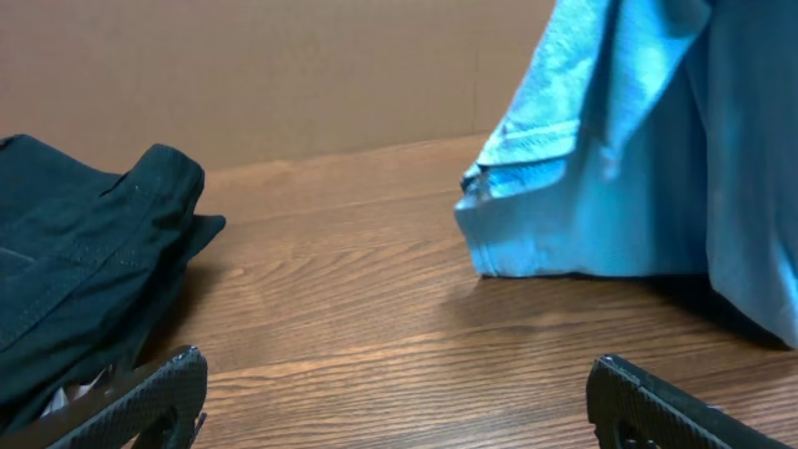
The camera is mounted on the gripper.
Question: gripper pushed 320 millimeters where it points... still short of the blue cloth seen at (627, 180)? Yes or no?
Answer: no

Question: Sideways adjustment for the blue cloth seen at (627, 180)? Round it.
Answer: 16 centimeters to the right, roughly.

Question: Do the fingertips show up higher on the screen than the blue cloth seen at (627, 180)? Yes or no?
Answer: No.

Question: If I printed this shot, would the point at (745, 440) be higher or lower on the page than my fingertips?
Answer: In the shot, the point at (745, 440) appears lower than the fingertips.

